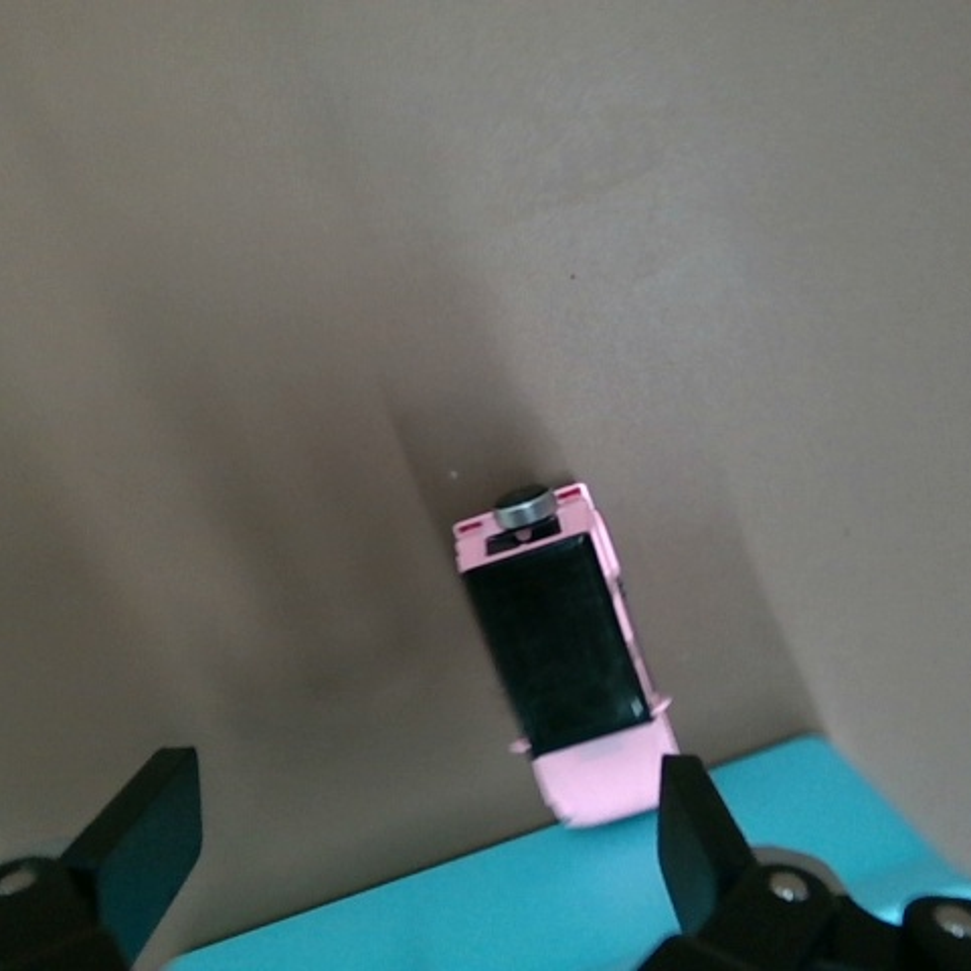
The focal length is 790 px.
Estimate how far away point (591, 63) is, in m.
0.26
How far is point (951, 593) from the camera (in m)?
0.29
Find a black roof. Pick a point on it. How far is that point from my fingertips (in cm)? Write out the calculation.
Where the fingertips would meet: pixel (436, 773), depth: about 16.4 cm
Black roof: pixel (557, 648), depth: about 24.6 cm
Ahead = object depth - fingertip depth = 24.6 - 16.4 = 8.2 cm
Right of the fingertips: about 3.2 cm
Down from the fingertips: about -1.0 cm
Distance = sqrt(ahead^2 + right^2 + down^2) = sqrt(8.2^2 + 3.2^2 + (-1.0)^2) = 8.9 cm
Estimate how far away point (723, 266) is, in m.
0.27
